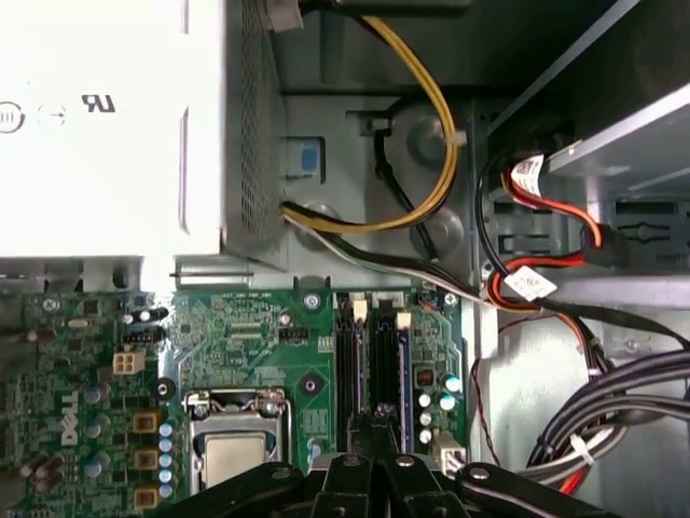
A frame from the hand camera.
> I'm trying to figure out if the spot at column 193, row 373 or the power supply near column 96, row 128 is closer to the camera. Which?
power supply near column 96, row 128
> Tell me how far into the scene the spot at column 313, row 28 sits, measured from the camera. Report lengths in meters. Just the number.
0.172
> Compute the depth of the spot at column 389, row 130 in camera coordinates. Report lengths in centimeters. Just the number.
23.7
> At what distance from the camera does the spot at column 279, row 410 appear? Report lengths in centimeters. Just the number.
21.6
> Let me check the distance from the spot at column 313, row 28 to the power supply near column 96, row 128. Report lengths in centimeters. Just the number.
12.0
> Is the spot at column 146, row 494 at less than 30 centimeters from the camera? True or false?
True
